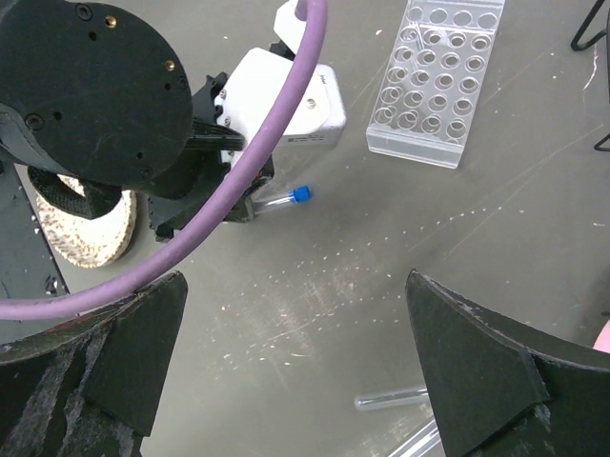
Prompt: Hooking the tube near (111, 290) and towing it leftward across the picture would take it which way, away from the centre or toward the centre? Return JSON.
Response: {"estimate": "away from the centre"}

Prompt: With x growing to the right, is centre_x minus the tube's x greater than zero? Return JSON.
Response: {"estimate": "yes"}

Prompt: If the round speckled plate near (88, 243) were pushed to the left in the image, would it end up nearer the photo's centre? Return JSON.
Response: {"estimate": "no"}

